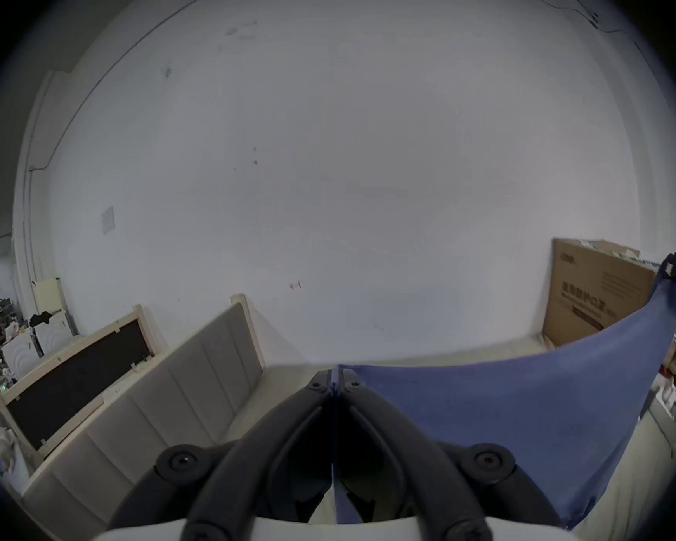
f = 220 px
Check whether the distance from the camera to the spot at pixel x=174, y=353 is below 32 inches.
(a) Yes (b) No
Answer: (a)
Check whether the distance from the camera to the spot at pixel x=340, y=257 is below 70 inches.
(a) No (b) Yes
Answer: (b)
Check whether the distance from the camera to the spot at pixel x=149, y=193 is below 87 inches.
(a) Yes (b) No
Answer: (a)
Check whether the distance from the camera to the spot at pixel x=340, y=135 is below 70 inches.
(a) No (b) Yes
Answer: (b)
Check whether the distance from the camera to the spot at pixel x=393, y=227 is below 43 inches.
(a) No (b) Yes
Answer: (b)
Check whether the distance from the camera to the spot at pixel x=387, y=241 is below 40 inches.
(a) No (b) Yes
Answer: (b)
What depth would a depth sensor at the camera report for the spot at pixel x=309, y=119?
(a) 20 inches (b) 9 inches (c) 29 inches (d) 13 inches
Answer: (c)
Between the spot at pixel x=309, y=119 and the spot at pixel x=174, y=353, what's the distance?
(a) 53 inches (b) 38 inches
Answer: (b)
